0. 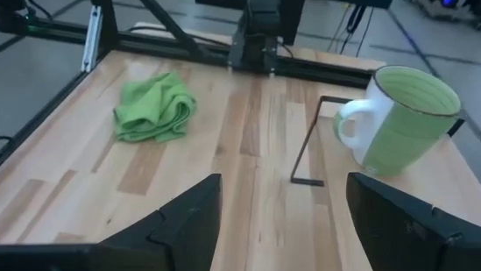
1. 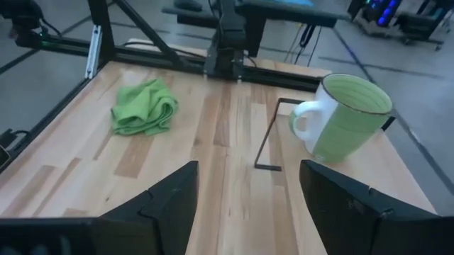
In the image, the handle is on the right.
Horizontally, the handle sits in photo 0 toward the right.
